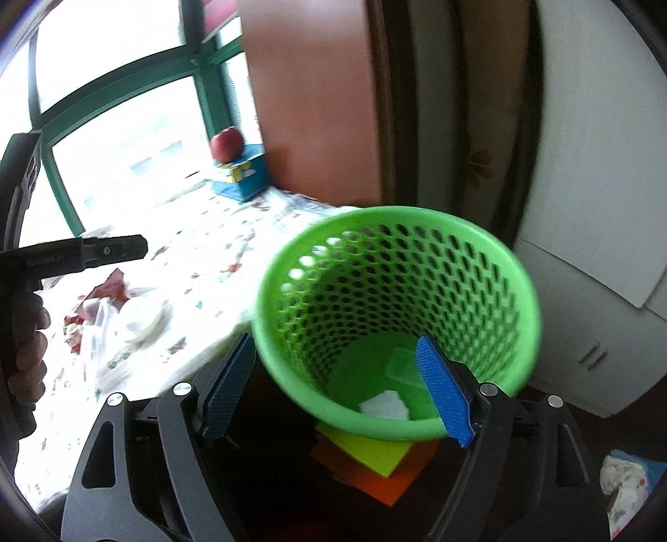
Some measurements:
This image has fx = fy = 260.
Would you say the green basket at (521, 292) sits under 40 cm away from the camera? Yes or no?
yes
Calculate the distance from the green basket at (521, 292) to the surface at (313, 288). (in cm)
That's roughly 24 cm.
Which of these two is further from the camera: the surface at (473, 189), the surface at (338, 222)?
The surface at (473, 189) is the more distant one.
Between the surface at (186, 79) and the surface at (505, 307), what's the distance, in cm?
approx 107 cm
Tell me: the surface at (549, 310) or the surface at (505, 307), which is nearer the camera?
The surface at (505, 307).
Could you estimate how far the surface at (313, 288) is from the camera, in cm?
I'd say 32 cm.
What's the distance to the surface at (404, 396) from the camera position, in cm?
Looks like 35 cm.
Estimate depth: the surface at (186, 79). (in cm)
That's 60 cm.
